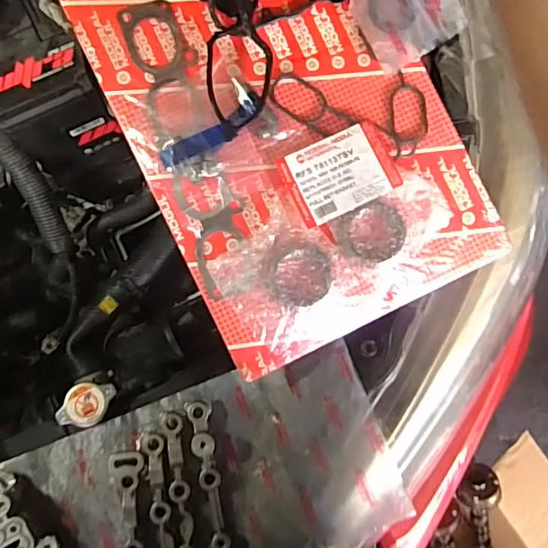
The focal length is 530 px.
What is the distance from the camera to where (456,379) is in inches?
21.31

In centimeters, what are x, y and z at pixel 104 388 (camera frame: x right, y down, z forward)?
(-16.9, 11.5, 52.8)

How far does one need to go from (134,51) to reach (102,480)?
41.1cm

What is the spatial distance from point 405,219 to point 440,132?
9.8 centimetres

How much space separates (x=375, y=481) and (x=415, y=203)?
26.4 cm

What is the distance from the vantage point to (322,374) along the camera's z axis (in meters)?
0.518

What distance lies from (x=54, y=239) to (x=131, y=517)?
316 millimetres

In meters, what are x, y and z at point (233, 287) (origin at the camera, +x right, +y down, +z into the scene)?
(-0.037, 0.012, 0.486)

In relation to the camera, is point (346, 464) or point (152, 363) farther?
point (152, 363)

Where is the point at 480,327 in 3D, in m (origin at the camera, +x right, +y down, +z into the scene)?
(0.209, 0.054, 0.544)

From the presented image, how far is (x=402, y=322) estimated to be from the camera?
0.523 meters

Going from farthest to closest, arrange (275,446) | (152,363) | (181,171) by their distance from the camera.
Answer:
(152,363), (275,446), (181,171)

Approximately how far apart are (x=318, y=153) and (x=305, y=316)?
0.497 ft

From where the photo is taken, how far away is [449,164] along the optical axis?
513mm

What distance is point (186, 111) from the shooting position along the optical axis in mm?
481

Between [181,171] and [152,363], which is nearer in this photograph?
[181,171]

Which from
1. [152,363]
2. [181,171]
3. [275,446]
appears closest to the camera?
[181,171]

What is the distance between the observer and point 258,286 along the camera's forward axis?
0.484m

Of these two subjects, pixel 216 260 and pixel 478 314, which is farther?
pixel 478 314

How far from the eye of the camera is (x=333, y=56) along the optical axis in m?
0.505

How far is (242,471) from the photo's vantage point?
52.7 centimetres

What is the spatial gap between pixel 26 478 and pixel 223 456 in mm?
190

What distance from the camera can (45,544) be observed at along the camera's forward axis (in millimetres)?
484
